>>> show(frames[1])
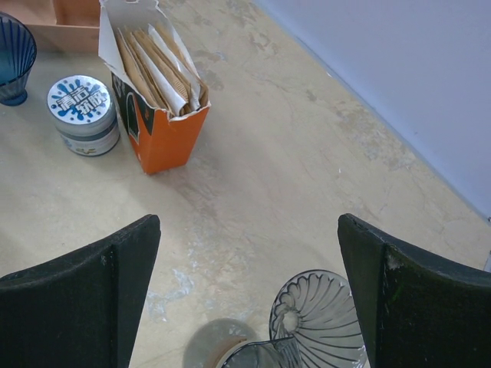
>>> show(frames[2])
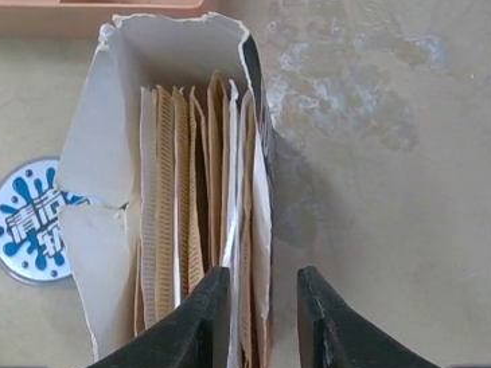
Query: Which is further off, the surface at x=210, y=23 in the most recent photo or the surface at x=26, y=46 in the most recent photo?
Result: the surface at x=26, y=46 in the most recent photo
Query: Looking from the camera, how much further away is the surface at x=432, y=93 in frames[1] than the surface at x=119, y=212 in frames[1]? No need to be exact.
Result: 128 mm
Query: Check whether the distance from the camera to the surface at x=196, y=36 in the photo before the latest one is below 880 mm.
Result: yes
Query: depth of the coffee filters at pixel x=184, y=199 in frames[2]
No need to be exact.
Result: 199 mm
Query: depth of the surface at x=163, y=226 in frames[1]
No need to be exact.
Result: 360 mm
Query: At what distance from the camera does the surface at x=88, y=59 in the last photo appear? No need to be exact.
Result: 347 mm
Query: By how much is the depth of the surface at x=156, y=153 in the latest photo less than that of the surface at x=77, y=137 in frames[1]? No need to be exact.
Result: 104 mm
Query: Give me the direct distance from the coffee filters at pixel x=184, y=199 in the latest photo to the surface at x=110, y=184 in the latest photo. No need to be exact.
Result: 34 mm
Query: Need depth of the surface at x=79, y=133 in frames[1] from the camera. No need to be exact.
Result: 309 mm
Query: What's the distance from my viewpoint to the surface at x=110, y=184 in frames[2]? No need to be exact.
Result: 212 mm
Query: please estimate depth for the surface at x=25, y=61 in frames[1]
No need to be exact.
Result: 320 mm
